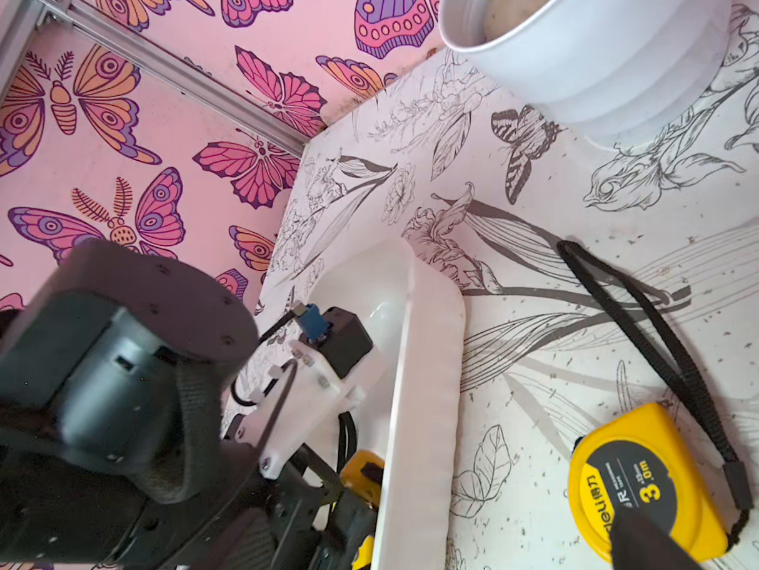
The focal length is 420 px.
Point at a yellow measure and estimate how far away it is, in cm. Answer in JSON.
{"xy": [635, 469], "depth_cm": 17.8}
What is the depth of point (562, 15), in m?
0.168
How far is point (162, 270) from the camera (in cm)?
14.1
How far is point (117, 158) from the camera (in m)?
0.649
